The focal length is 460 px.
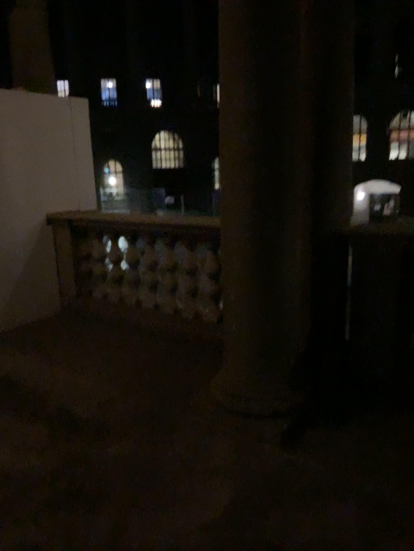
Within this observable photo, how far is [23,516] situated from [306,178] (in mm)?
2164

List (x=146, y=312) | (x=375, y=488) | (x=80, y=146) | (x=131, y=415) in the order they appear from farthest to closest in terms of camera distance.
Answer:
(x=80, y=146)
(x=146, y=312)
(x=131, y=415)
(x=375, y=488)

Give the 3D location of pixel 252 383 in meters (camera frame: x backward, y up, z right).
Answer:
(-2.44, -0.60, 0.24)

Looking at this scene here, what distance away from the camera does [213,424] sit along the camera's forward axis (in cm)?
247

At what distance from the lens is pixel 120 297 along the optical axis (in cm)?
422

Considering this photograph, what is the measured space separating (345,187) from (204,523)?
1.98 m

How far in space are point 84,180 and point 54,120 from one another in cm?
63

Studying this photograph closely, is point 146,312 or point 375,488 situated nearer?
point 375,488

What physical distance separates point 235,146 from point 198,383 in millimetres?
1589

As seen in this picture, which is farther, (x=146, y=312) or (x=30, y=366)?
(x=146, y=312)

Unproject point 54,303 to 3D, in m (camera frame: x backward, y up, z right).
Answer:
(-4.59, -0.34, -1.51)

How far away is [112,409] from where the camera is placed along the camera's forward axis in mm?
2719

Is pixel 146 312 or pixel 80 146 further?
pixel 80 146

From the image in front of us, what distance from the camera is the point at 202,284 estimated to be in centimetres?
358

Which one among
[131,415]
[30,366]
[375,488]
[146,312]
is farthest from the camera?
[146,312]

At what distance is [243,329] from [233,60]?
131cm

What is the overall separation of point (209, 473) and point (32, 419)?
1.13 metres

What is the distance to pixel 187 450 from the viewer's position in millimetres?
2305

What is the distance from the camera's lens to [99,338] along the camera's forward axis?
3.89 metres

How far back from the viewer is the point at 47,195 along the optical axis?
4402 millimetres

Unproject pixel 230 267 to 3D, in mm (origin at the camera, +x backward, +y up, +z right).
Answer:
(-2373, 13, 126)

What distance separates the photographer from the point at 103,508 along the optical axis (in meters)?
1.90

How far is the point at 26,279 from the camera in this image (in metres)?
4.32
